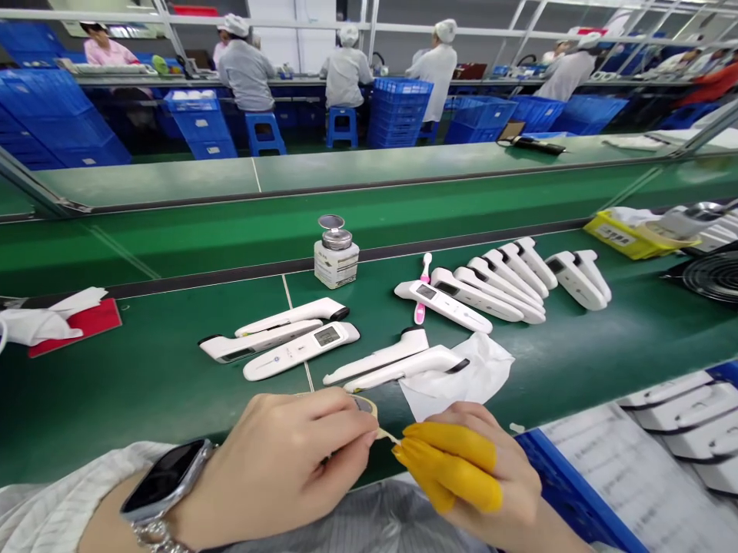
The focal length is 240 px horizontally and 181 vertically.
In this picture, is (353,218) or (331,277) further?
(353,218)

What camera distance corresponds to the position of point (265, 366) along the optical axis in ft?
0.901

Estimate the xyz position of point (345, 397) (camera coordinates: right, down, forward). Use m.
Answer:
(-0.017, 0.110, 0.163)

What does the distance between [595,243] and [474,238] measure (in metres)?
0.285

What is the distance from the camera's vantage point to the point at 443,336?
1.158ft

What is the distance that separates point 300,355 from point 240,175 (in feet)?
2.439

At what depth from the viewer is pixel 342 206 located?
0.572 m

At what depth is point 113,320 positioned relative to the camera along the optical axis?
301 mm

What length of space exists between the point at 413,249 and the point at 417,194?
26.6 cm

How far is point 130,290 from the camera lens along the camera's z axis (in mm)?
345

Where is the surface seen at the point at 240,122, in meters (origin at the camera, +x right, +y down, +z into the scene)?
(-1.435, -2.272, 2.532)

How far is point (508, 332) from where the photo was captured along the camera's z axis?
382 mm

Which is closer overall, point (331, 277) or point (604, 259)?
point (331, 277)

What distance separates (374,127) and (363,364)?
3175 mm

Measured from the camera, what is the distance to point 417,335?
320 mm

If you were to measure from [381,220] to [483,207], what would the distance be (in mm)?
281

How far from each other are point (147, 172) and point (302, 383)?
908 mm

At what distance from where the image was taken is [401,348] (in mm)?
299

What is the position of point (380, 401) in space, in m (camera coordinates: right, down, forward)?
(0.012, 0.192, 0.279)

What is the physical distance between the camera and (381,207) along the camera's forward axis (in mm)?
589
